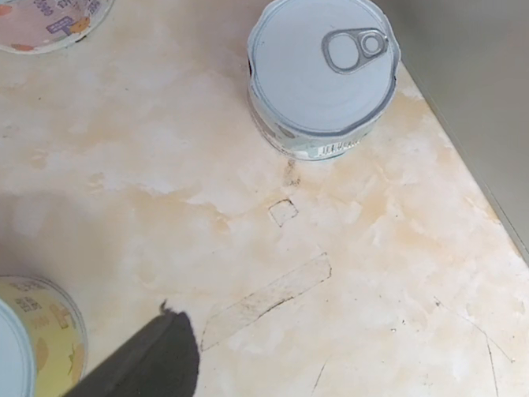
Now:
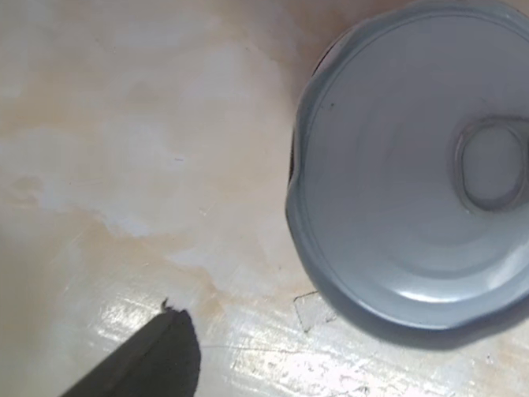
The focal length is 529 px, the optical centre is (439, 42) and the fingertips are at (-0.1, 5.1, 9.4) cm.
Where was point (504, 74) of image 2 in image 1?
[338, 13]
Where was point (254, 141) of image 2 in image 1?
[226, 122]
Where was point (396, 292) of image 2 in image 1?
[313, 118]
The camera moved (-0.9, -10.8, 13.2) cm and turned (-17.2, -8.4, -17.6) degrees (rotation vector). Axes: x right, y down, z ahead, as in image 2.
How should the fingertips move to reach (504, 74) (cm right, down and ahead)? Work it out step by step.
Same point in image 1: (338, 13)
Lens distortion: small
Without the rotation = (338, 13) rotated by (17.2, 8.4, 17.6) degrees = (451, -170)
Disparity in y = -170 - 74 = -244 px
Pixels from centre = -170 - 42 = -212 px
Depth = (focal length × move down - pixels from centre × move ahead) / disparity = (529 × (-10.8) - (-212) × 13.2) / (-244) = (-5713.2 - (-2798.4)) / (-244) = -2914.8 / (-244) = 11.9 cm
Right of the camera = (x - centre x) × depth / focal length = (504 - 439) × 11.9 / 529 = 1.5 cm
Down from the camera = (y - centre y) × depth / focal length = (74 - 42) × 11.9 / 529 = 0.7 cm
Offset = (right, down, depth) - fingertips = (1.5, 0.7, 11.9) - (-0.1, 5.1, 9.4) = (1.6, -4.4, 2.5) cm
Between the fingers? no
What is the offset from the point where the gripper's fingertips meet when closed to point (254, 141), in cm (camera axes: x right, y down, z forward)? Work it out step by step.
Same point in image 1: (226, 122)
Lens distortion: small
Without the rotation = (226, 122) rotated by (17.2, 8.4, 17.6) degrees = (319, -91)
Disparity in y = -91 - 141 = -232 px
Pixels from centre = -91 - 42 = -133 px
Depth = (focal length × move down - pixels from centre × move ahead) / disparity = (529 × (-10.8) - (-133) × 13.2) / (-232) = (-5713.2 - (-1755.6)) / (-232) = -3957.6 / (-232) = 17.1 cm
Right of the camera ≈ -6.0 cm
Down from the camera ≈ 3.0 cm
Offset = (right, down, depth) - fingertips = (-6.0, 3.0, 17.1) - (-0.1, 5.1, 9.4) = (-5.9, -2.1, 7.7) cm
Between the fingers? no
